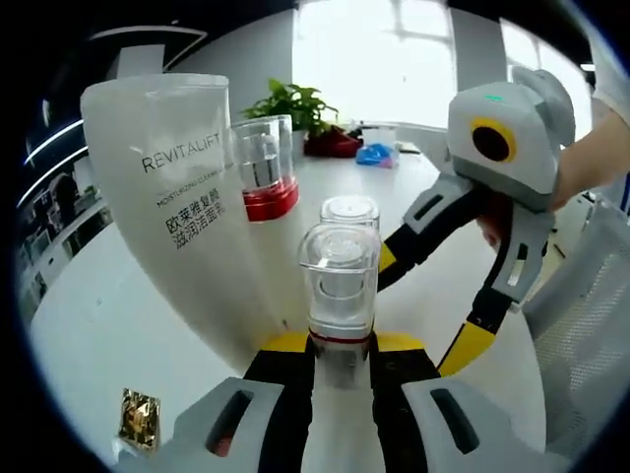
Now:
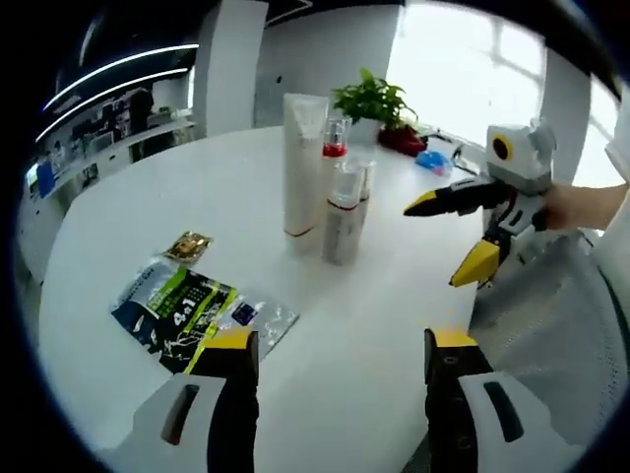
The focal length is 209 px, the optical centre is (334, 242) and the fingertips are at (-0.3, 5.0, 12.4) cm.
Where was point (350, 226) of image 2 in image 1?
[365, 353]
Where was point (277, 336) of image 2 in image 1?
out of view
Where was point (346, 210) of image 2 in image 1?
[358, 342]
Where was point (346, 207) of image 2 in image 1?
[356, 338]
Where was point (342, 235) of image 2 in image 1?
[357, 368]
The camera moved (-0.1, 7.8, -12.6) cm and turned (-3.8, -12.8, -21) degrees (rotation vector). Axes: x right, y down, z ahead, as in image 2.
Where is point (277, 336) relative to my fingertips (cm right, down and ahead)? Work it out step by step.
Match in image 1: out of view, so can't triangulate
Estimated depth ≈ 17.5 cm
Right of the camera ≈ -5.4 cm
Down from the camera ≈ 8.7 cm
Offset = (right, down, depth) − fingertips = (-5.4, 8.7, 17.5) − (-0.3, 5.0, 12.4) = (-5.1, 3.7, 5.1) cm
Would the fingertips close on that exact spot? no
